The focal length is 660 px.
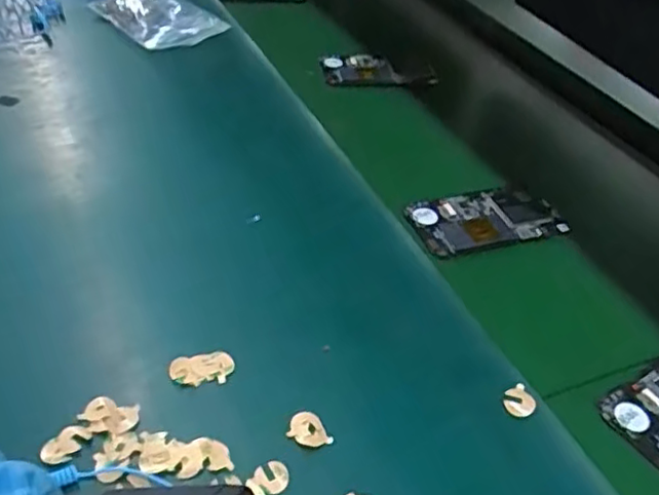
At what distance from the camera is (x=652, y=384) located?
0.414 metres

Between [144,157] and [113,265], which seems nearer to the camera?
[113,265]

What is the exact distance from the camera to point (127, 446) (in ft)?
1.157

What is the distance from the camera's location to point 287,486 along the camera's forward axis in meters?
0.343

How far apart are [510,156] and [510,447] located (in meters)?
0.597

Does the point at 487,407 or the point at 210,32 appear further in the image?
the point at 210,32

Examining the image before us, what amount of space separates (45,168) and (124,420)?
267mm

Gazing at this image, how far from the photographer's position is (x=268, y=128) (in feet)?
1.927

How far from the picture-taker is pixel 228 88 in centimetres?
64.6

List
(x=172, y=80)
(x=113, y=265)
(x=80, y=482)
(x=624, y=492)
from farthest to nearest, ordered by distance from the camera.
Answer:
(x=172, y=80), (x=113, y=265), (x=624, y=492), (x=80, y=482)

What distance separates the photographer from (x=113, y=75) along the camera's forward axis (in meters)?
0.653

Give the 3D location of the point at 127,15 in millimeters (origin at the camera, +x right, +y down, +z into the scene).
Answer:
(-222, -255, 726)

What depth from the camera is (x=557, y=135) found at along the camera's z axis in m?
0.853

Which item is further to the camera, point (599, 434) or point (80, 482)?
point (599, 434)

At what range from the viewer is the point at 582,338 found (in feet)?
1.900

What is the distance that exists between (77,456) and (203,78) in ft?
1.388

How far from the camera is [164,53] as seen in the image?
2.258 ft

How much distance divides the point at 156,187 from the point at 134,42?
9.78 inches

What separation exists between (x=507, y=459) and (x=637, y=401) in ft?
0.354

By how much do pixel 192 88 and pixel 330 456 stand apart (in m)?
0.422

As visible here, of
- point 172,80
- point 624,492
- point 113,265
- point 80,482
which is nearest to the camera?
point 80,482

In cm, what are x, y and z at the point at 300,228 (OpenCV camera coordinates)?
(-2.2, -1.5, 50.3)

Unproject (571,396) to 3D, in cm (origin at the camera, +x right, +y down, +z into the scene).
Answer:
(15.1, 9.3, 41.1)
